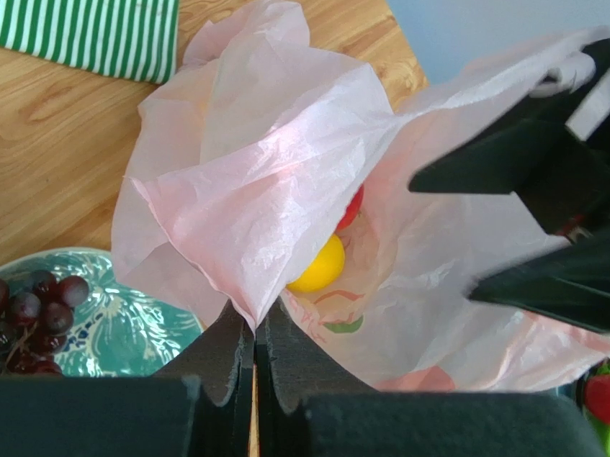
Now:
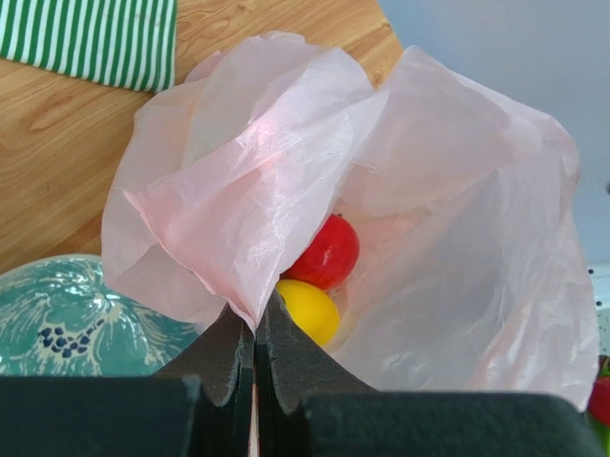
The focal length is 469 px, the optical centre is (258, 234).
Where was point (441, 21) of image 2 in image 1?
[446, 15]
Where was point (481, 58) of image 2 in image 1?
[486, 52]
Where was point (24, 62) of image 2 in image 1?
[23, 51]
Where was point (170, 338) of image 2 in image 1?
[169, 333]
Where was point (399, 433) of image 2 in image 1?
on the gripper
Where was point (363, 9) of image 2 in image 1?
[367, 1]
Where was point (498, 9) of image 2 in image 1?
[505, 3]
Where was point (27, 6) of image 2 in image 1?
out of view
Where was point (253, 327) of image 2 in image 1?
on the gripper
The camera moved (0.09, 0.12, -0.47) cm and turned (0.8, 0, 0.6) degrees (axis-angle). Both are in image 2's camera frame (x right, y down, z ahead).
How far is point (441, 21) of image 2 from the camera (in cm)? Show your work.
Match in image 1: (446, 15)
Lens distortion: small
Without the rotation = (446, 15) rotated by (-0.8, 0, -0.6) degrees = (443, 21)
Disparity in x = 443 - 441 = 2 px, too small to triangulate
Estimated depth ≈ 68.9 cm
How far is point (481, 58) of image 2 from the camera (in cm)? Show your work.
Match in image 1: (486, 52)
Lens distortion: small
Without the rotation = (486, 52) rotated by (-0.8, 0, -0.6) degrees = (483, 57)
Disparity in x = 483 - 481 = 2 px, too small to triangulate
Estimated depth ≈ 68.9 cm
